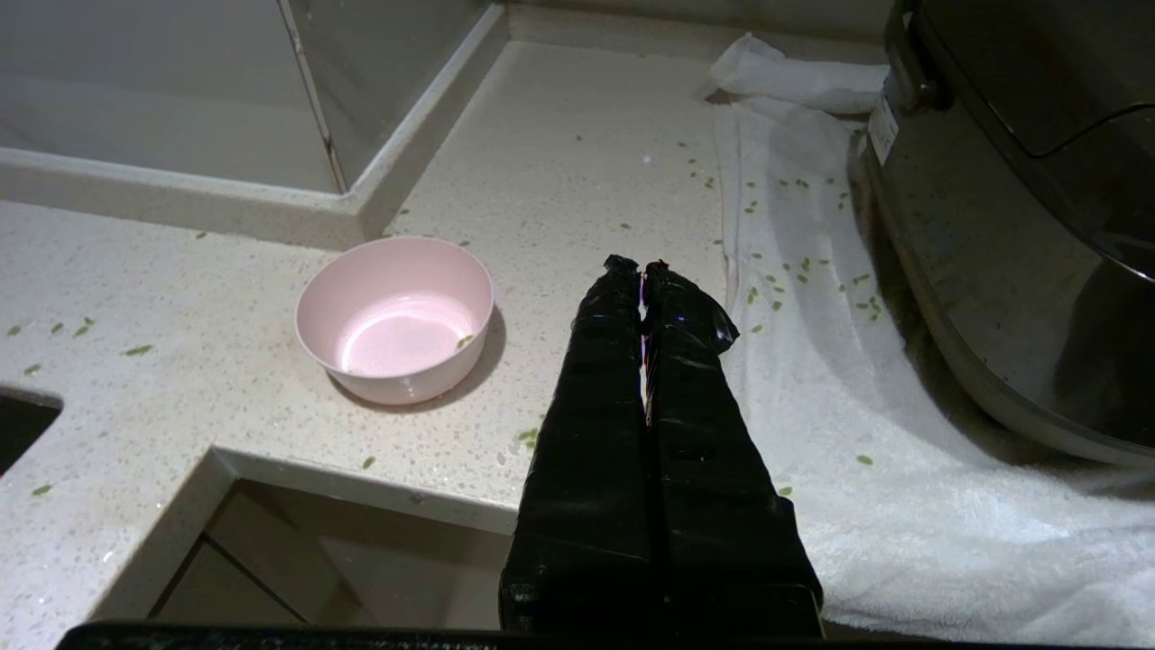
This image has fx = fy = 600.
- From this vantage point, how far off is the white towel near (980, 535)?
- 32.9 centimetres
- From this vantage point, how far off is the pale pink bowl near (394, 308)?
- 41.7 centimetres
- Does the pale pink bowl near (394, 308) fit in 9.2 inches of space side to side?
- yes
